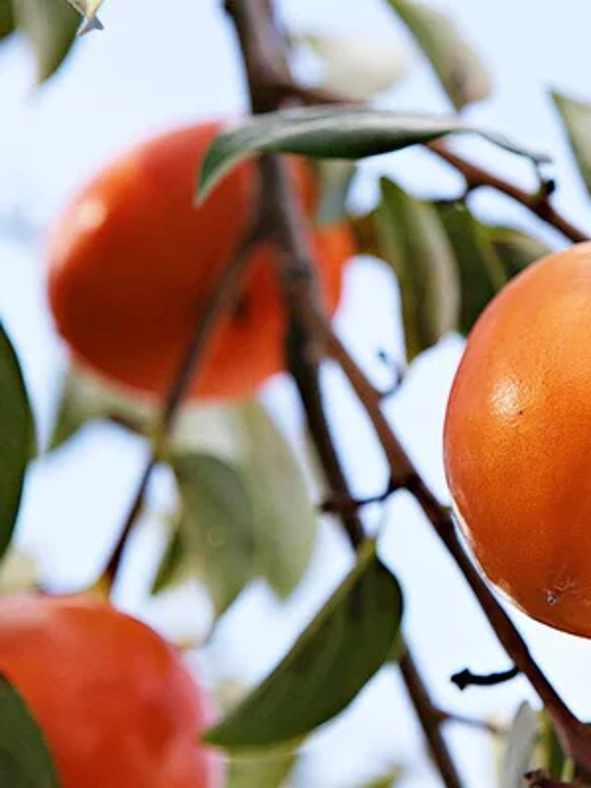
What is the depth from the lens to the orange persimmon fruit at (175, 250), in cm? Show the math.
Edge pixels: (46, 256), (352, 256)
True size across the view ≈ 7.5 cm
Apparent size = 352 − 46 = 306 px
Focal length ≈ 3780 px
Depth = focal length × true size ÷ apparent size = 3780 × 7.5 ÷ 306 = 92.6 cm
